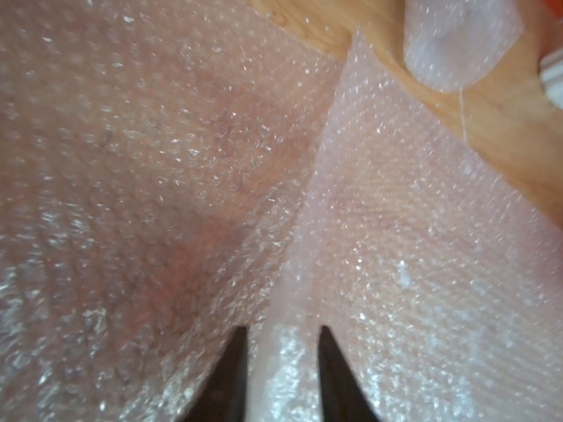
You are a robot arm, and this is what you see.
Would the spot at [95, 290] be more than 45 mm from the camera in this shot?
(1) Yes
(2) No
1
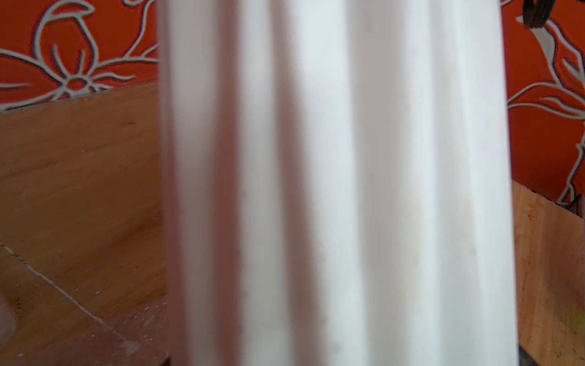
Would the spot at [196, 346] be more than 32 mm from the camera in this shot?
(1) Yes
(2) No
1
